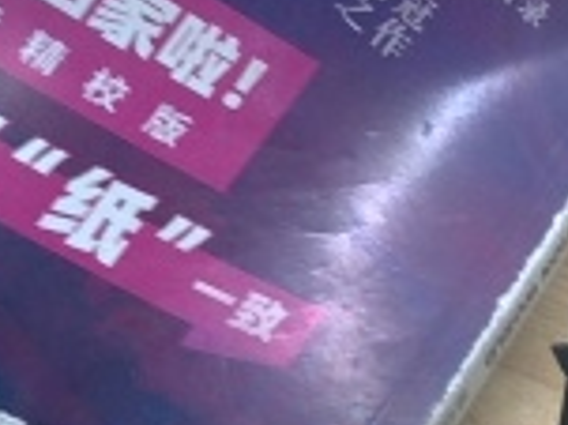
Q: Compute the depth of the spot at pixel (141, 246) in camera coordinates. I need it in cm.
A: 10.1 cm, roughly.
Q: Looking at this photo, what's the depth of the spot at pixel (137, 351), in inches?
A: Approximately 3.7 in.
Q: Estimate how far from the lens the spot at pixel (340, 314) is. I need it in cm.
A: That's 9.8 cm.
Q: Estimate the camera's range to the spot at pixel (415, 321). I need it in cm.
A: The camera is 9.7 cm from the spot at pixel (415, 321).
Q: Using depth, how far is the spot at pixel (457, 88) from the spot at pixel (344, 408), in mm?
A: Around 47 mm.
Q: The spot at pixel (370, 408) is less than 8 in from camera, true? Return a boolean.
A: true
